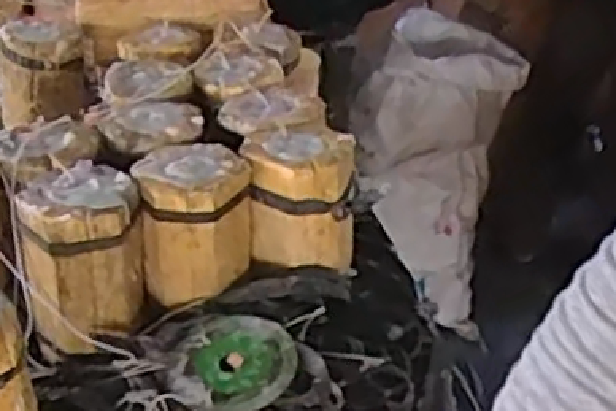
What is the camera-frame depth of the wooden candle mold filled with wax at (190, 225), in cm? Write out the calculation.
Opposite edges: (189, 144), (189, 304)
True span across the line of sight ≈ 13.1 cm
Span in pixels = 304 − 144 = 160 px
Focal length ≈ 940 px
Distance = focal length × true span ÷ span in pixels = 940 × 13.1 ÷ 160 = 77.0 cm
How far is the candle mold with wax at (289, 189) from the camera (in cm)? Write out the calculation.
Opposite edges: (298, 125), (298, 267)
True span across the line of sight ≈ 12.1 cm
Span in pixels = 267 − 125 = 142 px
Distance = focal length × true span ÷ span in pixels = 940 × 12.1 ÷ 142 = 80.1 cm
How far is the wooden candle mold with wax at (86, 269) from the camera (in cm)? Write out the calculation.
Opposite edges: (72, 167), (91, 353)
True span across the line of sight ≈ 14.7 cm
Span in pixels = √((91 − 72)² + (353 − 167)²) = 187 px
Distance = focal length × true span ÷ span in pixels = 940 × 14.7 ÷ 187 = 73.9 cm
